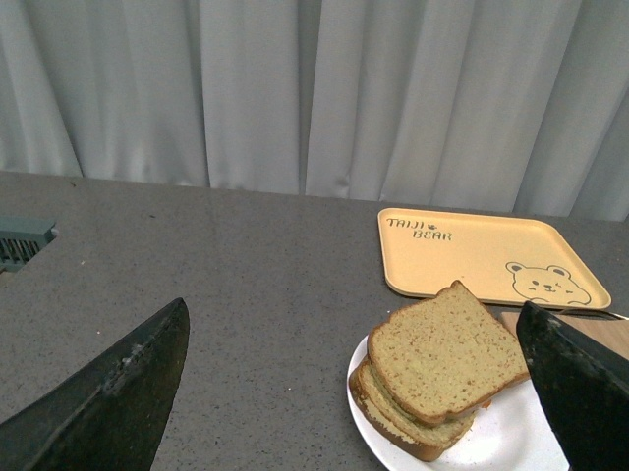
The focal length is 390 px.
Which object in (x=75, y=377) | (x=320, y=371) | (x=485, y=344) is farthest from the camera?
(x=320, y=371)

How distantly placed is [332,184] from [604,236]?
501 mm

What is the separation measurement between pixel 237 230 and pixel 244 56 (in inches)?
10.93

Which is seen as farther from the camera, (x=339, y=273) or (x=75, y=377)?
(x=339, y=273)

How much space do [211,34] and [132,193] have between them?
0.328m

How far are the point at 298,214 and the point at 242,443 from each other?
0.428 metres

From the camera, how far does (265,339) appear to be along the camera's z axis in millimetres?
450

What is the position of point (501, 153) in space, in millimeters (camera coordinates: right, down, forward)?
(330, -155, 687)

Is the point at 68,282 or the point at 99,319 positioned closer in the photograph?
the point at 99,319

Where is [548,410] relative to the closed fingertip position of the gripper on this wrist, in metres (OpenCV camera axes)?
(0.043, 0.016, -0.015)

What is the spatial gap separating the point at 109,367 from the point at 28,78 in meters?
0.794

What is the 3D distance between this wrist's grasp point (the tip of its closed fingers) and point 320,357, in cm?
34.7

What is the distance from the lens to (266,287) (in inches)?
20.78

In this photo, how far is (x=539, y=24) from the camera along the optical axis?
0.571 metres

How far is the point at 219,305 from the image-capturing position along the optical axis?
495 millimetres

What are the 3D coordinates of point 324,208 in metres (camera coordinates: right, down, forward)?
(0.020, -0.061, 0.731)

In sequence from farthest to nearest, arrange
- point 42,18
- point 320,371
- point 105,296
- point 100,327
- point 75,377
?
1. point 42,18
2. point 105,296
3. point 100,327
4. point 320,371
5. point 75,377

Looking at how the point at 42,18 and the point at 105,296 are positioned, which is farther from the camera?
the point at 42,18

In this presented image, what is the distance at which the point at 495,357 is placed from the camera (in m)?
0.362

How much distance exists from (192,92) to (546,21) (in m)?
0.564

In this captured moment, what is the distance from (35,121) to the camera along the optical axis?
70.1 centimetres

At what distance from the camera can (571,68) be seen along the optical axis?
62.3 cm

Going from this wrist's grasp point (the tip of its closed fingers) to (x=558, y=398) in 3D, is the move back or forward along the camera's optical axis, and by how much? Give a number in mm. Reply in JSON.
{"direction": "back", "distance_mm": 18}

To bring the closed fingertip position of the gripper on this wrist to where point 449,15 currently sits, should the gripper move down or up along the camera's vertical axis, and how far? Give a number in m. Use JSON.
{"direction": "up", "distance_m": 0.351}

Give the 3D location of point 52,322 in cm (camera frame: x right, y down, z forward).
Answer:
(-30.8, 9.6, 45.7)

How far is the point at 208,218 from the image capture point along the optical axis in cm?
67.9

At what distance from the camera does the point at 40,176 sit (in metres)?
0.788
